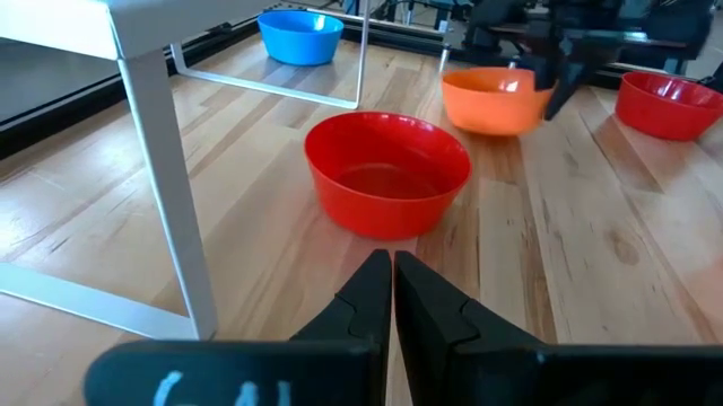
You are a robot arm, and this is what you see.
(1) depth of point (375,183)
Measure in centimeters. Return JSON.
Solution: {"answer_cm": 30.9}
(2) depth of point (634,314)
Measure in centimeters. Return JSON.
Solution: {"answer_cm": 23.4}
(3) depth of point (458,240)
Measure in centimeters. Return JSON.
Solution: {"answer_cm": 27.1}
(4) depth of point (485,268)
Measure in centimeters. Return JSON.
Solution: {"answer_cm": 25.3}
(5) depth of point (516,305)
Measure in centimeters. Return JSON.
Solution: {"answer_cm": 23.2}
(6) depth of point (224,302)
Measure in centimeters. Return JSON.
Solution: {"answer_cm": 21.4}
